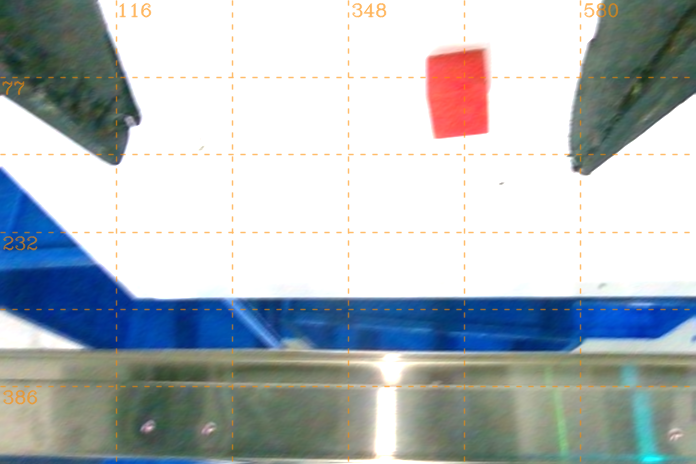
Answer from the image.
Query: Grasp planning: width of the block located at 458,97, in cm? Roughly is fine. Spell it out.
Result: Three centimetres
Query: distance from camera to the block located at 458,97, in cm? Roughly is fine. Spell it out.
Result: Twenty-nine centimetres
